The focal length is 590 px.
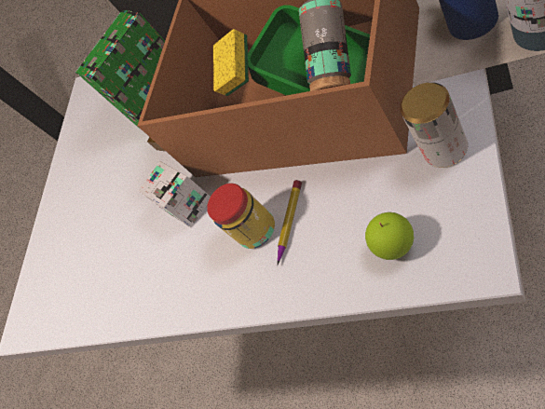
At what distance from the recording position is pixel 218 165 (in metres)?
1.037

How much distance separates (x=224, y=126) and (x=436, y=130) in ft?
1.066

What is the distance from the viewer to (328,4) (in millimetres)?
880

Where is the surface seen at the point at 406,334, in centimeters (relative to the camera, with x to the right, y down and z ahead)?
(38.3, 37.3, 168.6)

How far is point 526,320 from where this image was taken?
1.553 m

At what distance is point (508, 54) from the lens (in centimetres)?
89.7

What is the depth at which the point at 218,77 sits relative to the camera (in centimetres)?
97.4

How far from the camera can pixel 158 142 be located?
3.280ft

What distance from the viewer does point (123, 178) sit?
3.912 ft

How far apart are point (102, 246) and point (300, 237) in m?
0.425

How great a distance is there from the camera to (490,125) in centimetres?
85.4

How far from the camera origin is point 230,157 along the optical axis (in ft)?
3.298

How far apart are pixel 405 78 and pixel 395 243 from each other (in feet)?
0.951

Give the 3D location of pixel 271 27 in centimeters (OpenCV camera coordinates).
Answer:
(-0.2, -30.2, 100.5)

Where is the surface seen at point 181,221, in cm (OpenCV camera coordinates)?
(-16.0, 2.9, 103.3)

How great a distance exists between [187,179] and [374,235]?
35.5 cm
